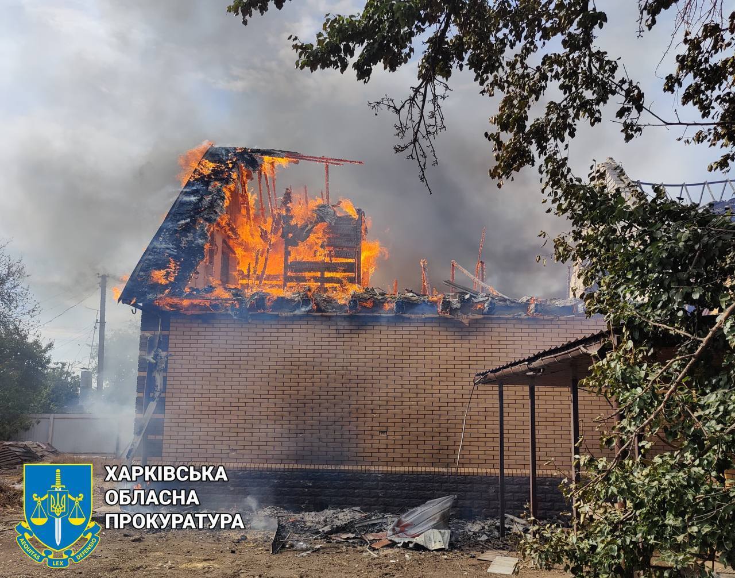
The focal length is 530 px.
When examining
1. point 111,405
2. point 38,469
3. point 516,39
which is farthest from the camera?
point 111,405

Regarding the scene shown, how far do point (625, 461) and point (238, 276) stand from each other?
12964 mm

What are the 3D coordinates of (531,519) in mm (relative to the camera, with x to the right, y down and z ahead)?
(1179, 1653, 3838)

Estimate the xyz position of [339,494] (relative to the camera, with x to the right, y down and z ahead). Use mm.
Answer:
(-515, 3733, 9680)

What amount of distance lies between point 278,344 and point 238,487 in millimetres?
2687

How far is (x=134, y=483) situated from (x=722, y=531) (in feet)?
32.5

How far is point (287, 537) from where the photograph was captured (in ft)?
27.3

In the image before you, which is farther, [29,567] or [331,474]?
[331,474]

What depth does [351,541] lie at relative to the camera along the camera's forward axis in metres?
8.26

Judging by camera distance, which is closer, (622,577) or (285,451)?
(622,577)

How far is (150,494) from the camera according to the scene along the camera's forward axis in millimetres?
9805

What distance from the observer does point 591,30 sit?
5273 millimetres

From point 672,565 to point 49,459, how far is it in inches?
775

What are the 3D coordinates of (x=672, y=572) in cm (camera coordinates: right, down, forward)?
(176, 164, 308)

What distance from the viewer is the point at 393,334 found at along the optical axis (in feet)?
34.0

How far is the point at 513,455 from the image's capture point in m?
9.82

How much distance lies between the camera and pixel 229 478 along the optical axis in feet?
32.0

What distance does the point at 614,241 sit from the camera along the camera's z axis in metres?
3.88

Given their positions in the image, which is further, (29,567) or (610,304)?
(29,567)

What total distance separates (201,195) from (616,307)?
11546 millimetres

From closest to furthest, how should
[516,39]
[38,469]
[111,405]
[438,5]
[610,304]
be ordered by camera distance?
[610,304] → [438,5] → [516,39] → [38,469] → [111,405]

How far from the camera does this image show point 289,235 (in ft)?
52.7

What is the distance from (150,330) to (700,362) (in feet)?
31.5
